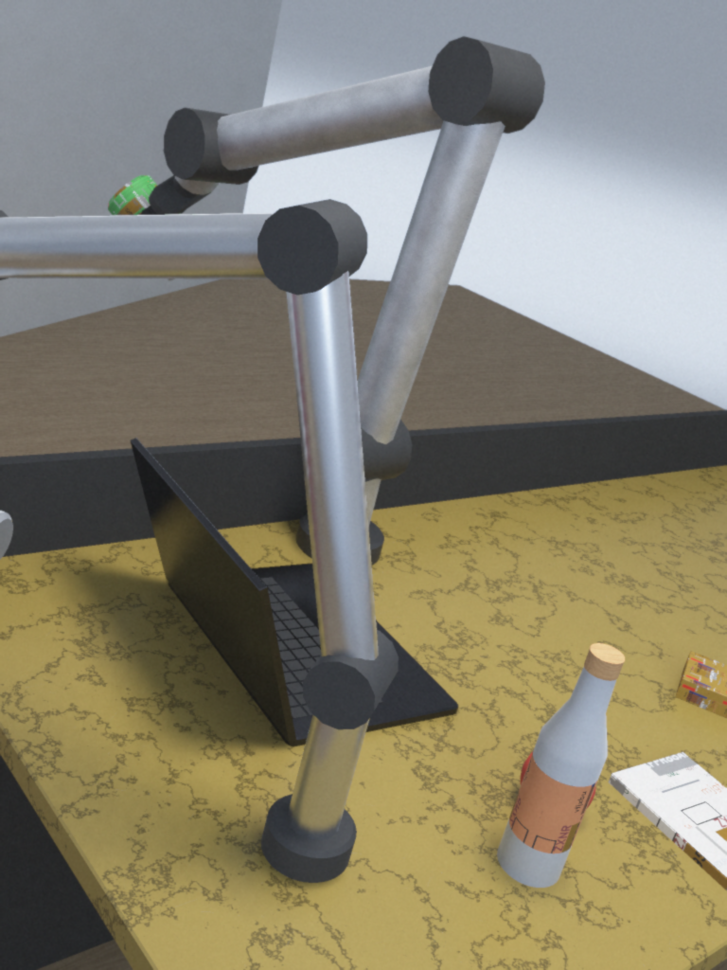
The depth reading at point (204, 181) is 56.6 in.
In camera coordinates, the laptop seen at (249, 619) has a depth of 39.2 in.
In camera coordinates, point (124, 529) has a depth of 52.6 in.
